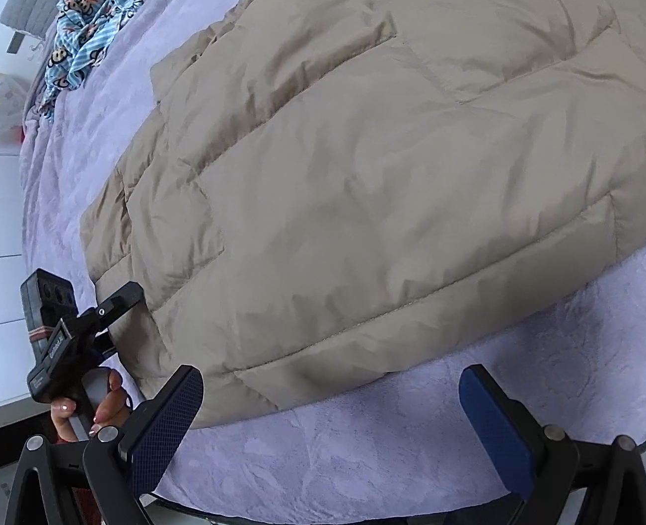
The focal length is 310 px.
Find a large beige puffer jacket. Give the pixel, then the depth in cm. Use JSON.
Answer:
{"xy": [388, 166], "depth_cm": 12.3}

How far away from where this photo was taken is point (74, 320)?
0.19 meters

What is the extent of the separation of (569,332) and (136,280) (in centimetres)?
30.3

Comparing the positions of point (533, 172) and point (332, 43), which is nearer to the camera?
point (533, 172)

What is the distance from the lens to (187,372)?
10.2 centimetres

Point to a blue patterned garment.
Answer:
(94, 17)

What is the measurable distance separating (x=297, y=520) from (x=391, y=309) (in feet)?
0.69

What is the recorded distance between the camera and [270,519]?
0.664 feet

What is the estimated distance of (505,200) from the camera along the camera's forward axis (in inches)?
3.97

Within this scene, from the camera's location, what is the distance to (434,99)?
0.12m

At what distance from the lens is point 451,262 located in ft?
0.38

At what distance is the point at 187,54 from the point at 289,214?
0.23 metres

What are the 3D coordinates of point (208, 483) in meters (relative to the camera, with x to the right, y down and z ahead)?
(-0.119, 0.221, 0.236)

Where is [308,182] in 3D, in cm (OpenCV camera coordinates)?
(-0.7, -3.8, 14.1)

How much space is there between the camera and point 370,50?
128 millimetres

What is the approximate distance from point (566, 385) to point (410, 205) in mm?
128

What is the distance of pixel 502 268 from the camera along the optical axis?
0.348 ft

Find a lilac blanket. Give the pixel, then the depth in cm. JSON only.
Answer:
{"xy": [388, 454], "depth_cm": 15.8}

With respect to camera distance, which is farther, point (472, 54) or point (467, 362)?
point (467, 362)

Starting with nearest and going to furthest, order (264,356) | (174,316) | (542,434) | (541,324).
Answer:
(542,434)
(541,324)
(264,356)
(174,316)
